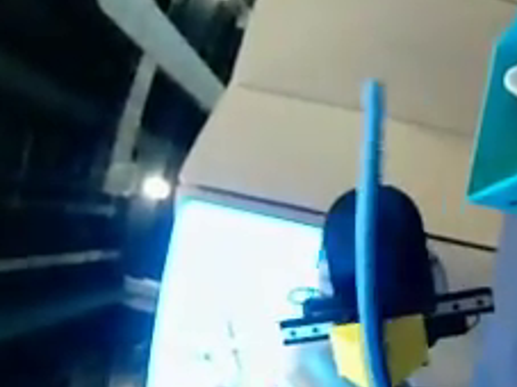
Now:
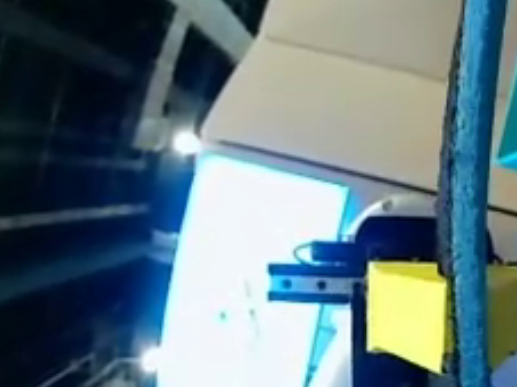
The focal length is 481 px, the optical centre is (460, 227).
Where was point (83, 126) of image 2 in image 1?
[53, 170]
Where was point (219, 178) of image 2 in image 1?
[199, 223]
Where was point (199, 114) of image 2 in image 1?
[171, 160]
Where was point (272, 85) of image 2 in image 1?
[245, 130]
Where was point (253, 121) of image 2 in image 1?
[229, 166]
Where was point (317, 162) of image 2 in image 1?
[294, 205]
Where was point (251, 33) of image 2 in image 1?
[221, 78]
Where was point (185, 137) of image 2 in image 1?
[154, 182]
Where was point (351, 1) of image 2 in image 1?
[319, 46]
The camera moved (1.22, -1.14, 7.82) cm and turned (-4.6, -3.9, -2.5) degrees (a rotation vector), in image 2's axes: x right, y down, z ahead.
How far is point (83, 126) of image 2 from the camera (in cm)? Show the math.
Same point in image 1: (53, 170)
Lens distortion: too large to triangulate
Depth by eye ~ 346.9 cm
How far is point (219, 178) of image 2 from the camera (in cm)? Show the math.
Same point in image 1: (199, 223)
Lens distortion: too large to triangulate
Depth by eye ~ 175.3 cm
